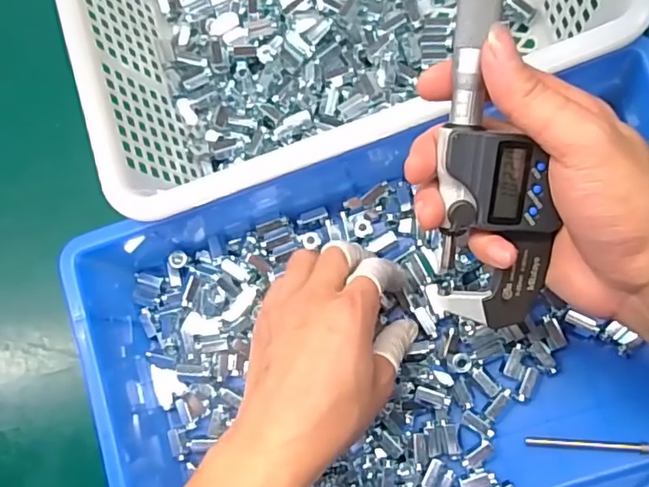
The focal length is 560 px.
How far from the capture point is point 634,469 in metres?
0.305

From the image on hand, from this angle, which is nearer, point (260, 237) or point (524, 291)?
point (524, 291)

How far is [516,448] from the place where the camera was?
12.88 inches

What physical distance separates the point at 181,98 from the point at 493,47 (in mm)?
261

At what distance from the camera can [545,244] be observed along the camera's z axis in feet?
0.834

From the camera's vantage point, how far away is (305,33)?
0.407 metres

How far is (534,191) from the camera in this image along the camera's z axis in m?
0.240

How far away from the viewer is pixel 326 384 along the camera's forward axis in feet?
0.889

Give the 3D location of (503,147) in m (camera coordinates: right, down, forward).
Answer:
(0.076, -0.040, 0.237)

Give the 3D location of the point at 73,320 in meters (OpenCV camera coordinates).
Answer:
(-0.148, 0.048, 0.348)

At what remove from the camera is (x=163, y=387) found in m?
0.377

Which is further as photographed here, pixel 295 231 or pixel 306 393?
pixel 295 231

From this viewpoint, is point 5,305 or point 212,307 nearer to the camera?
point 212,307

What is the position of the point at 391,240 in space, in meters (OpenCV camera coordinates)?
(0.045, -0.001, 0.368)

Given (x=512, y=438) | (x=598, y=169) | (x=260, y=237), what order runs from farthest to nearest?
(x=260, y=237) > (x=512, y=438) > (x=598, y=169)

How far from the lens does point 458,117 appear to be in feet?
0.793

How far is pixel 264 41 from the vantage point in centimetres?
40.8

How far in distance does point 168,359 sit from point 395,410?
0.501 ft

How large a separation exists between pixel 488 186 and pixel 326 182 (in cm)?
15.4

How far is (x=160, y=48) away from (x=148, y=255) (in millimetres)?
152

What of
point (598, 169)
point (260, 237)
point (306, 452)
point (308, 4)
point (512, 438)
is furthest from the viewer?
point (308, 4)

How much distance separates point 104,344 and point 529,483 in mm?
276

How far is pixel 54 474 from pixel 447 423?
278 mm
